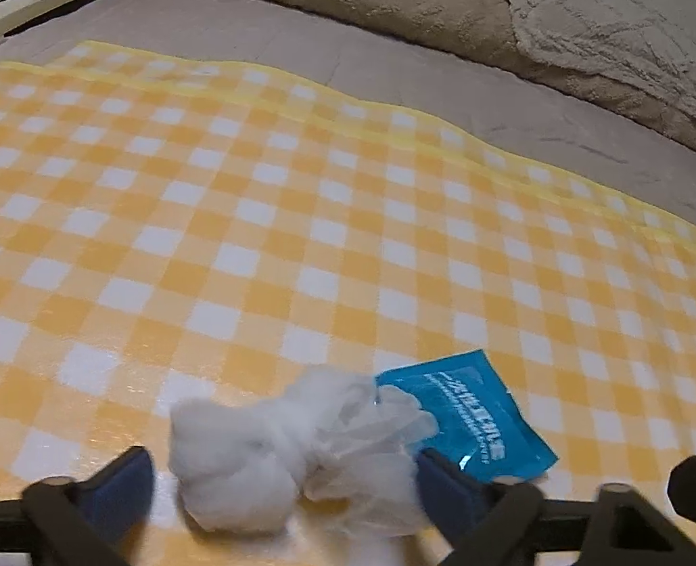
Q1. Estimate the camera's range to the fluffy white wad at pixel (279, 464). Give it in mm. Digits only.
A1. 128

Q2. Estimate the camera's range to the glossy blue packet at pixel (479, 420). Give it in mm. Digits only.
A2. 182

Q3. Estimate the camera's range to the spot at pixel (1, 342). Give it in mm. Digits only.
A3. 158

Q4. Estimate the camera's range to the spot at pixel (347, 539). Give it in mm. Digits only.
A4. 150

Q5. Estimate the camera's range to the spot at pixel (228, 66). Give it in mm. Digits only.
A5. 371

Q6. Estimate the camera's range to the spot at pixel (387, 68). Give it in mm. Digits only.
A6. 482

